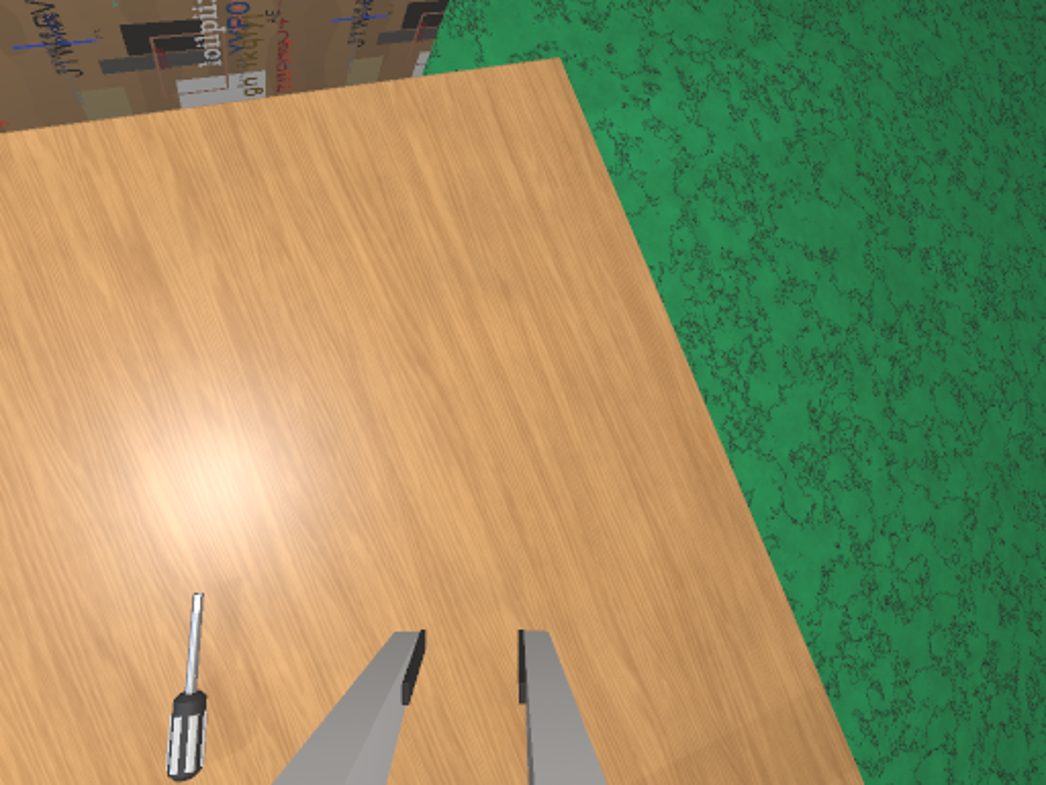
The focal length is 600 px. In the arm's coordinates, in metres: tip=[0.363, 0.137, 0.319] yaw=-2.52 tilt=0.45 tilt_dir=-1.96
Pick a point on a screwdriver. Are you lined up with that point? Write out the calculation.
Screwdriver: at (188, 710)
Where the gripper would land: (346, 558)
Offset right in the picture ≈ -0.082 m
Offset up in the picture ≈ -0.075 m
Picture right, in the arm's axes = (cos(yaw), sin(yaw)) = (cos(-2.52), sin(-2.52)) = (-0.813, -0.582)
Picture up, in the arm's axes = (-sin(yaw), cos(yaw)) = (0.582, -0.813)
Move = offset right × picture right + offset up × picture up = -0.082 × (-0.813, -0.582) + (-0.075) × (0.582, -0.813) = (0.023, 0.109) m
New position = tip + move = (0.363, 0.137) + (0.023, 0.109) = (0.386, 0.246) m
Distance to move = √(0.023² + 0.109²) = 0.111 m
Lined up (within 0.02 m)? 0.111 ≥ 0.02, so no
